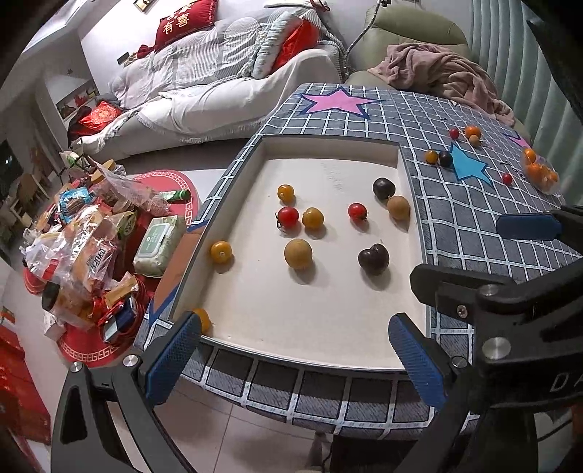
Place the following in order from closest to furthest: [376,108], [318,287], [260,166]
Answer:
1. [318,287]
2. [260,166]
3. [376,108]

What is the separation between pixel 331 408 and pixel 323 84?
749 millimetres

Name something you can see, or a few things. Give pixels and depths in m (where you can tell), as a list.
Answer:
- pink blanket (448,73)
- sofa (219,84): 1.023 m
- white tray (328,346): 0.172 m
- clear bag (539,169)

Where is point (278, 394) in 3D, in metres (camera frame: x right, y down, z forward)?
(-0.012, 0.116, 0.152)

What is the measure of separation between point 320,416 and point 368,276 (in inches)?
5.17

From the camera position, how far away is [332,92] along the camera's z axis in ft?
1.64

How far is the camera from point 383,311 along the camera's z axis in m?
0.18

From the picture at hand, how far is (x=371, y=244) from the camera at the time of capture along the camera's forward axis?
0.22 meters

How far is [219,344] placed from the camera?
15.6 cm

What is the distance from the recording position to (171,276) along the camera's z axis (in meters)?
0.22

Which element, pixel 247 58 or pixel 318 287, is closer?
pixel 318 287

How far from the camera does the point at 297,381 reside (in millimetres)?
158

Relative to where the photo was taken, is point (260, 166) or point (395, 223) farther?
point (260, 166)

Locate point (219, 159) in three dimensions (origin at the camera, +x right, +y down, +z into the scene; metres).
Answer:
(-0.481, -0.574, 1.308)

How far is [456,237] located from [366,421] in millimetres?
218

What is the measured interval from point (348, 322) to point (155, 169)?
1820 millimetres

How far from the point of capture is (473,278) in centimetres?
6.3

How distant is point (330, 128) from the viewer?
374 millimetres
